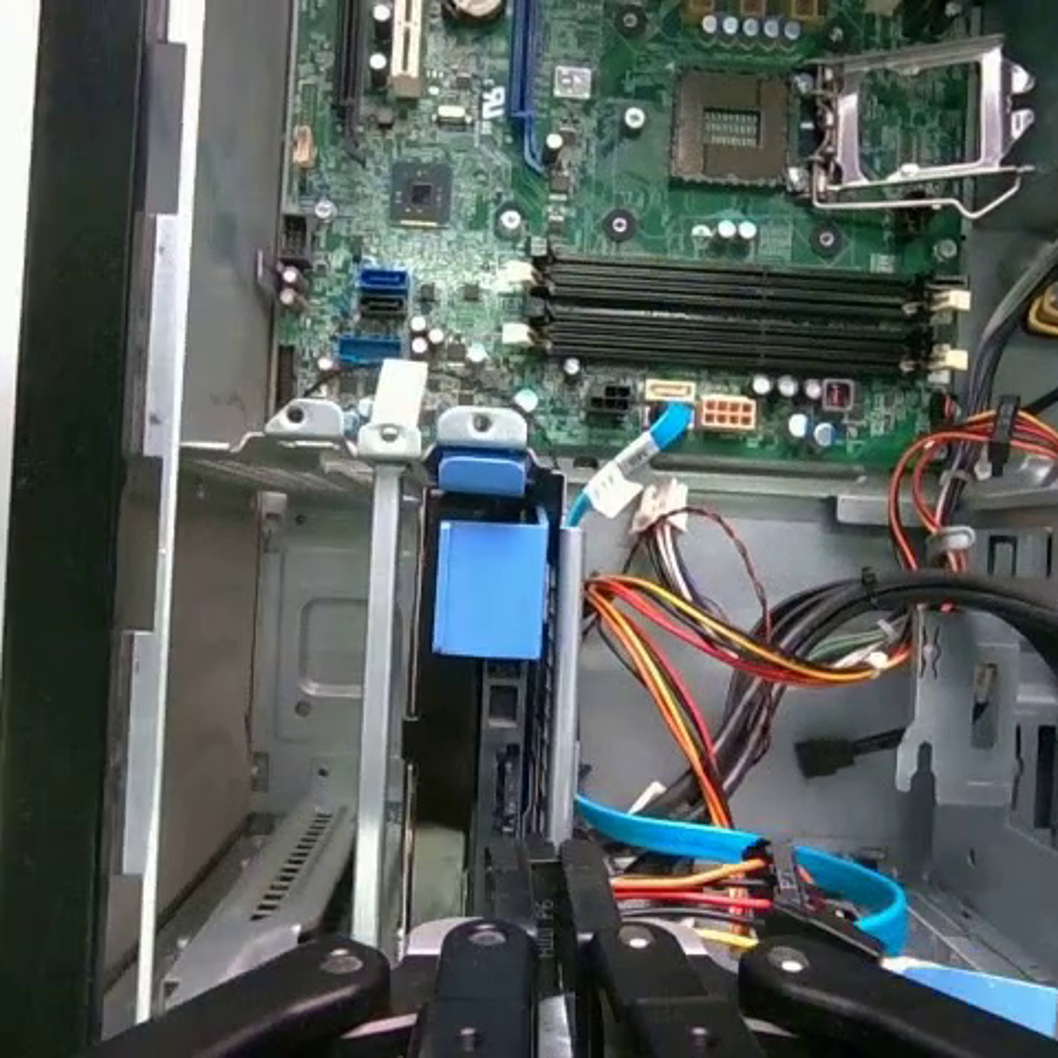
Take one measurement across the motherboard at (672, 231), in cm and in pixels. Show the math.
Actual size ≈ 24.3 cm
Endpoints: (282, 225), (961, 236)
Size in the image = √((961 - 282)² + (236 - 225)²) = 679 px
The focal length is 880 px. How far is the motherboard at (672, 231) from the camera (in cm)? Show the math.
Distance = focal length · actual size / size in the image = 880 · 24.3 / 679 = 31.5 cm
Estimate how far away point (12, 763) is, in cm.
15.1
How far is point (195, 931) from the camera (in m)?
0.212
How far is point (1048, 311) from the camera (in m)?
0.282
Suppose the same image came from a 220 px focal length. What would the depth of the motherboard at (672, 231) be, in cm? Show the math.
Distance = focal length · actual size / size in the image = 220 · 24.3 / 679 = 7.9 cm
